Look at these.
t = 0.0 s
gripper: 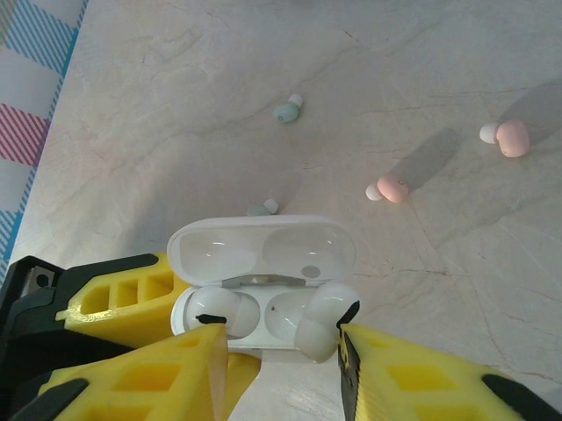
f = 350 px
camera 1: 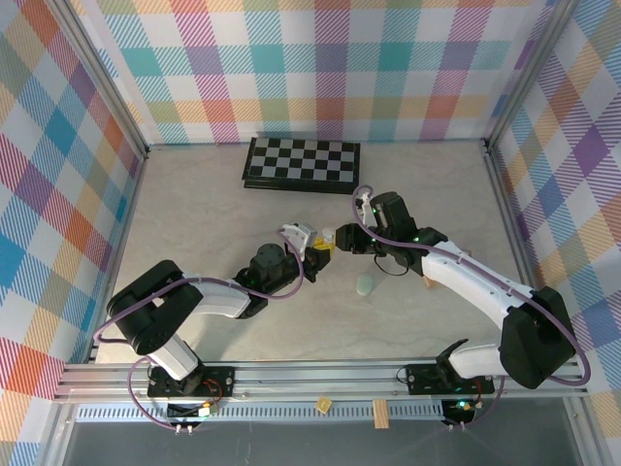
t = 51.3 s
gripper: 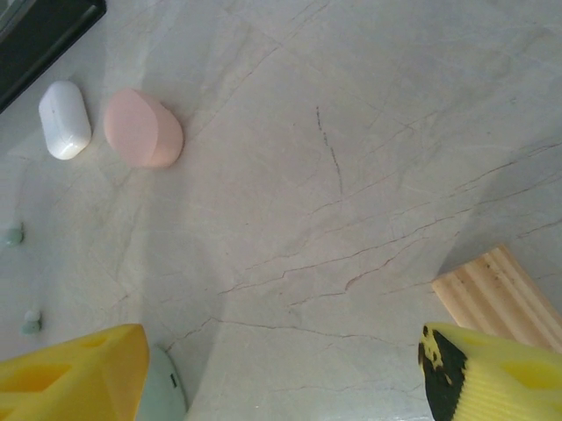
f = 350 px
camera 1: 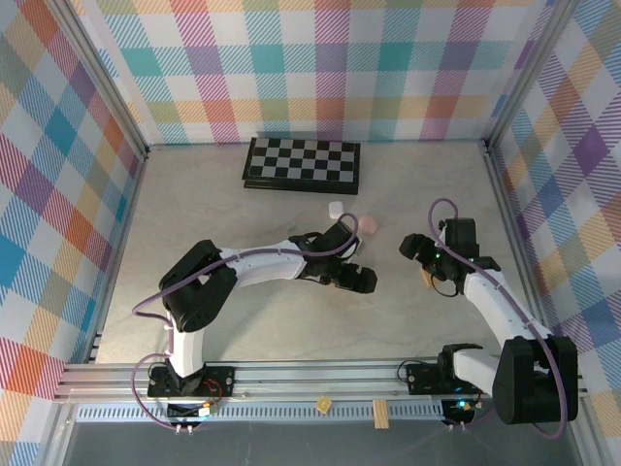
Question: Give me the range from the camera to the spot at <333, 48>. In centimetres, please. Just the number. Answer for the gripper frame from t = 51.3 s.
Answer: 16.9

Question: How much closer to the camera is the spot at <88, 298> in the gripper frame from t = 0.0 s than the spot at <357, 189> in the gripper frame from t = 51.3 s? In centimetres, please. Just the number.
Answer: 3.6

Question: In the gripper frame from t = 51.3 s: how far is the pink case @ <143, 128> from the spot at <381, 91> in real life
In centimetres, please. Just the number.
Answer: 13.7

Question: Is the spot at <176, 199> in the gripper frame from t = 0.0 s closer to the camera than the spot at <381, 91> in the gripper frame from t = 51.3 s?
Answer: no

